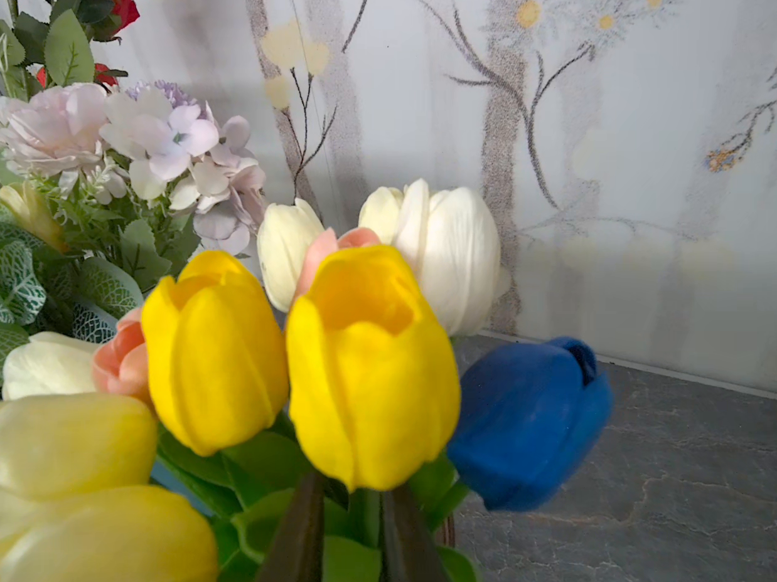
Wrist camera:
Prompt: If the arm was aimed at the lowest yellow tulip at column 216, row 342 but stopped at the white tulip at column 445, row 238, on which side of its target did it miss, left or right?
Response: right

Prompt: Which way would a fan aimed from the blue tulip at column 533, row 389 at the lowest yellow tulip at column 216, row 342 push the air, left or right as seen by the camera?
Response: left

